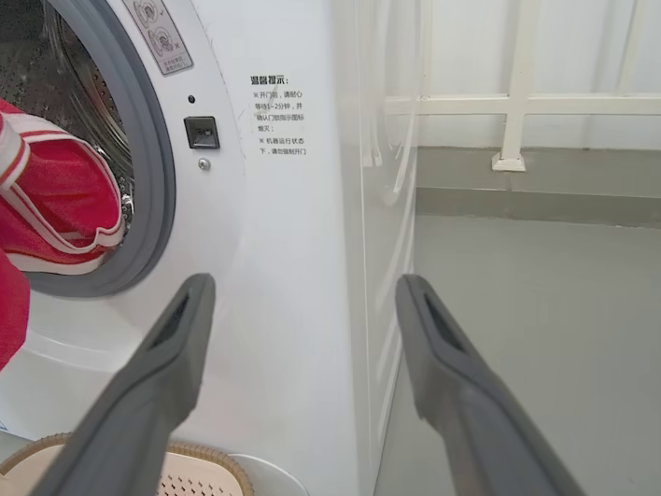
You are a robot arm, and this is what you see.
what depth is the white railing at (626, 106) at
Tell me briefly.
38.7 inches or so.
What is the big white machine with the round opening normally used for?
It is normally used for washing clothes and other fabrics.
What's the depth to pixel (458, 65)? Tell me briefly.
It's about 41.3 inches away.
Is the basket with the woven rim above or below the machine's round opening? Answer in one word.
Below
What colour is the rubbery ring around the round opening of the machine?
Grey
